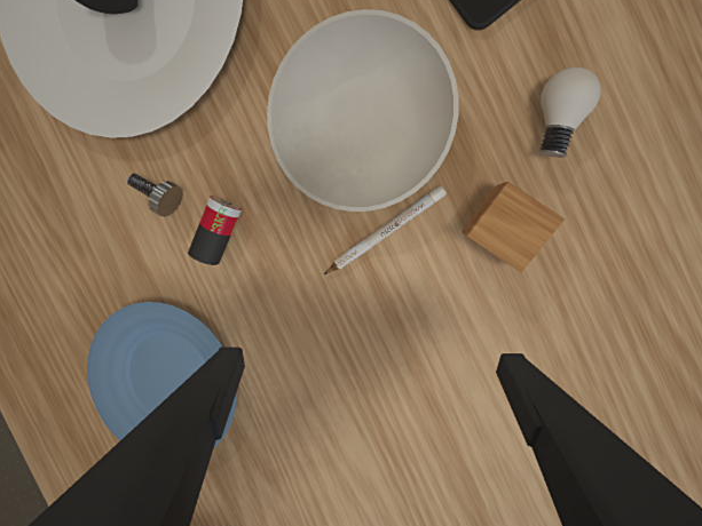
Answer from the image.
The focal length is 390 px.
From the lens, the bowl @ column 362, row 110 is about 285 millimeters away.
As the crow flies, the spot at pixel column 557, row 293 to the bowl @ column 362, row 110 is 194 millimeters.
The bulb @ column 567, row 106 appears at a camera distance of 237 millimeters.
